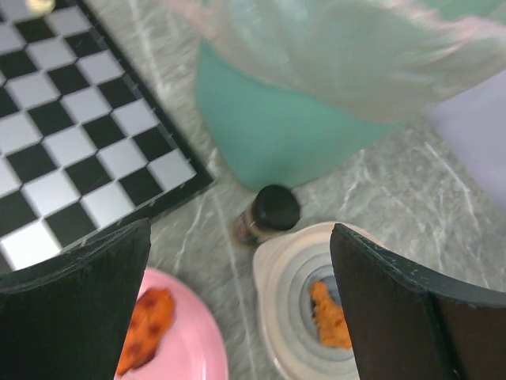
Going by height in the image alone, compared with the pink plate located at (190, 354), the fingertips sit higher.
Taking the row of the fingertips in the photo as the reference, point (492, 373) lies below it.
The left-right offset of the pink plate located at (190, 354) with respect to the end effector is 2.0 inches left.
